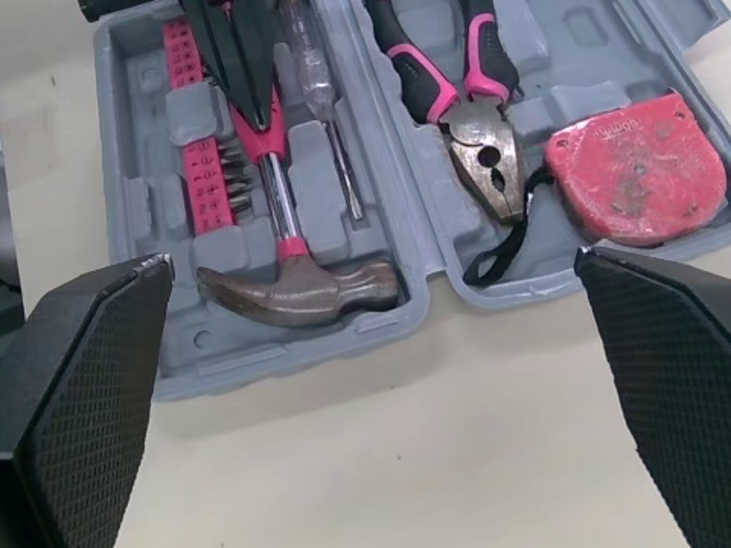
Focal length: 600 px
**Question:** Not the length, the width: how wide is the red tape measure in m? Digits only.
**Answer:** 0.060

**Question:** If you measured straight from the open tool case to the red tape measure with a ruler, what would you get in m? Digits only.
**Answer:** 0.199

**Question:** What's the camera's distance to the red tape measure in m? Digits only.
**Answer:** 0.231

